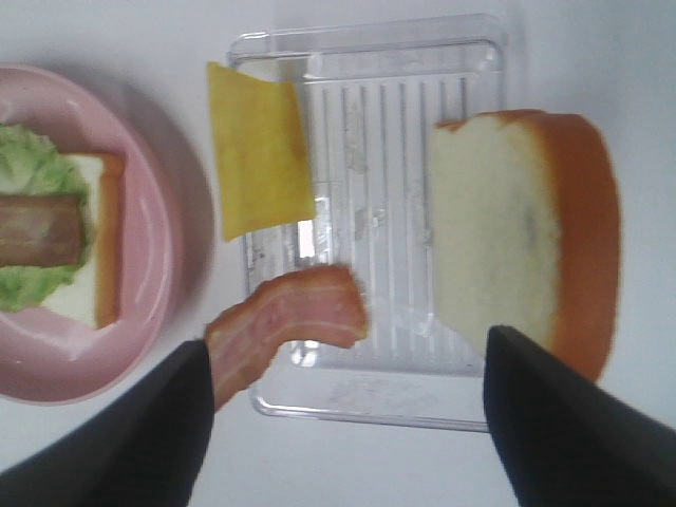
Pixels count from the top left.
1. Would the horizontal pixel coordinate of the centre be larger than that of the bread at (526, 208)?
no
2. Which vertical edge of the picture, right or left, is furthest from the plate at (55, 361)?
right
